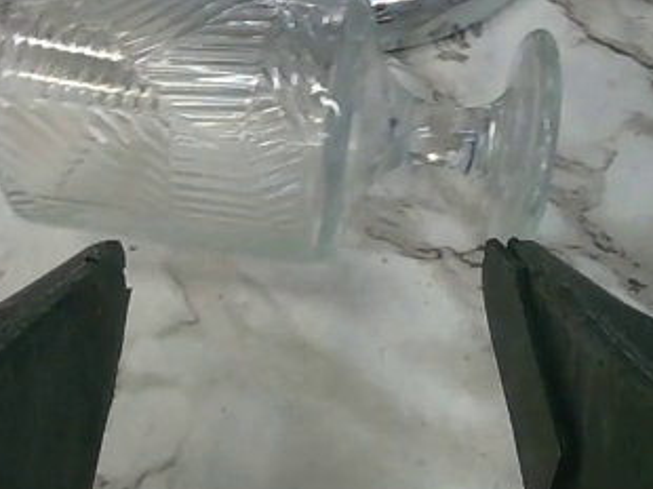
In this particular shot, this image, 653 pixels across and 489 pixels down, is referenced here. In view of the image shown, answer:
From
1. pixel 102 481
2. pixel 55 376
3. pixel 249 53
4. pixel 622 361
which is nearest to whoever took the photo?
pixel 622 361

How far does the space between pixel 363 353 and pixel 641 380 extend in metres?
0.136

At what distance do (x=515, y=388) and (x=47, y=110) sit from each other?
10.5 centimetres

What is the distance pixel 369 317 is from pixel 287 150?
0.069 metres

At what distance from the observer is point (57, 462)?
118 mm

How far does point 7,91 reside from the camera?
16.6 cm

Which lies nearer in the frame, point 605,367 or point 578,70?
point 605,367

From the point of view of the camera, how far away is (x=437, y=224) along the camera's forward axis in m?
0.224

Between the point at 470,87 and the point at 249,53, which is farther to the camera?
the point at 470,87

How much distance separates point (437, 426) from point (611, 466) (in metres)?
0.128

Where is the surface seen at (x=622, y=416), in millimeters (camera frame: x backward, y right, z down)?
(-86, 30, 17)

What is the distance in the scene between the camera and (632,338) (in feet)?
0.320

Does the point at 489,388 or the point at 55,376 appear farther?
the point at 489,388

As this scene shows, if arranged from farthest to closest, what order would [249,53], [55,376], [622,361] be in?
[249,53]
[55,376]
[622,361]

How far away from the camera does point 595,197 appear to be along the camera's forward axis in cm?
22.5

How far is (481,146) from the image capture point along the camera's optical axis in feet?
0.718

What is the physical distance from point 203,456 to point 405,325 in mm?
61

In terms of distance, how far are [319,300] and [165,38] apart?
8.5cm

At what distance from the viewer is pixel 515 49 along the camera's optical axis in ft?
0.760

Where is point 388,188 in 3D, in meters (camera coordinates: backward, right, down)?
(-0.226, 0.017, -0.016)

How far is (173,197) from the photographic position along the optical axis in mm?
174

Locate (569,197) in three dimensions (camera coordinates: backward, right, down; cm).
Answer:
(-22.5, 6.7, -1.3)

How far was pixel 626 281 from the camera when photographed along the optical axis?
0.221 meters
